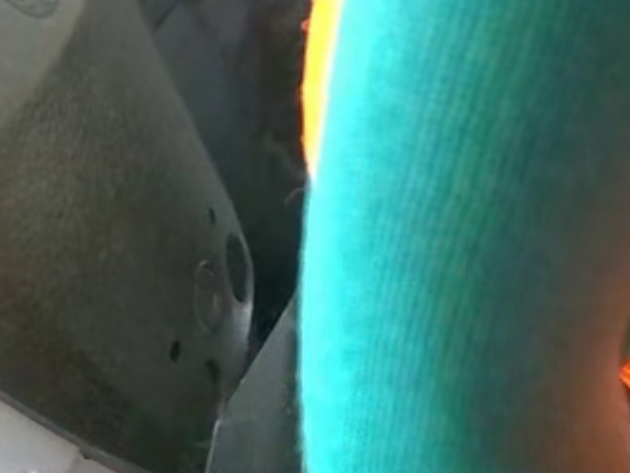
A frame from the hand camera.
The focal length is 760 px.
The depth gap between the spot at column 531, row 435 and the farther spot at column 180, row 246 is 0.187 m.
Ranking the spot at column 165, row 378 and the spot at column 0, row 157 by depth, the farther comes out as the spot at column 165, row 378.
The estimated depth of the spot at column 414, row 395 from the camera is 0.062 m.
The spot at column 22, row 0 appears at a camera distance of 0.191 m.
